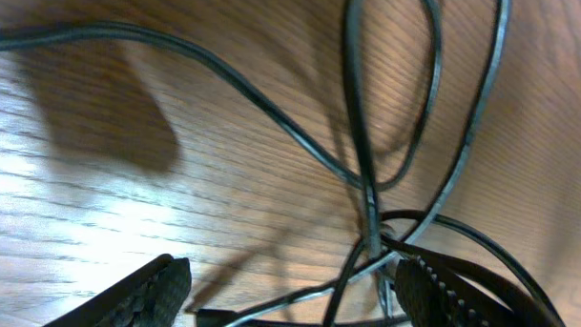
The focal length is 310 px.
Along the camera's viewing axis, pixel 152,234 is 12 centimetres out.
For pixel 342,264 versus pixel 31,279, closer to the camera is pixel 31,279.
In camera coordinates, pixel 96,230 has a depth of 11 centimetres.
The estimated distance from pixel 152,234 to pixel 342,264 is 11 centimetres.
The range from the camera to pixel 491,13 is 16 centimetres.
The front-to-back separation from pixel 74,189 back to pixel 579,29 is 10 centimetres.
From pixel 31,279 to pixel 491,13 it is 23 centimetres.
